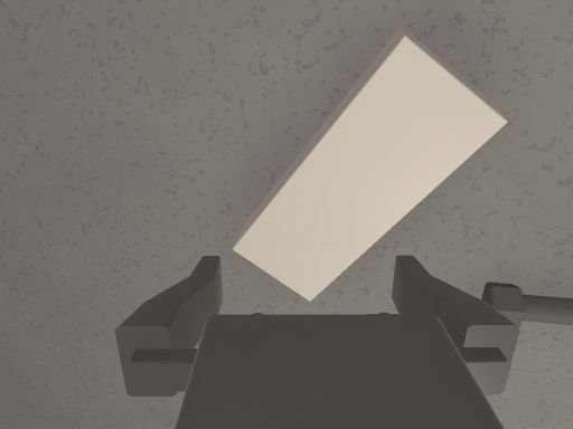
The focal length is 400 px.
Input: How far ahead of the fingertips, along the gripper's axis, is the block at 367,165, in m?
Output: 0.04 metres
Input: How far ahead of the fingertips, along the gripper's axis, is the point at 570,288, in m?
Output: 0.06 metres
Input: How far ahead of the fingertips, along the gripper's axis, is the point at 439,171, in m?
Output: 0.03 metres
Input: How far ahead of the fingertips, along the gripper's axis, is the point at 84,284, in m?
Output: 0.14 metres
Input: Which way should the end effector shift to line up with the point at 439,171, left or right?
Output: right
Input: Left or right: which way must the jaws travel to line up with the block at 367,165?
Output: right
